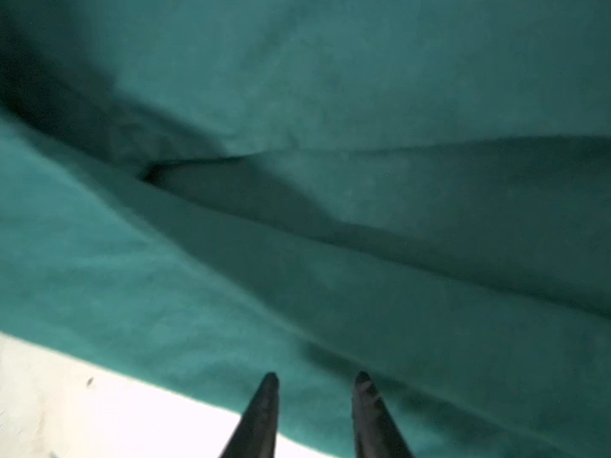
With the spot at (524,296) set to zero depth, the spot at (153,287) sits at 0.034 m.
Given the spot at (164,157) and the spot at (138,400), the farther one from the lens is the spot at (138,400).
Of the two, the spot at (231,448) and the spot at (210,397), the farther is the spot at (210,397).
The spot at (404,203) appears at a camera distance of 0.097 m.
In the real scene, the spot at (164,157) and the spot at (153,287) are separated by 0.051 m, point to point.
The spot at (524,296) and the spot at (138,400) are 0.185 m apart.
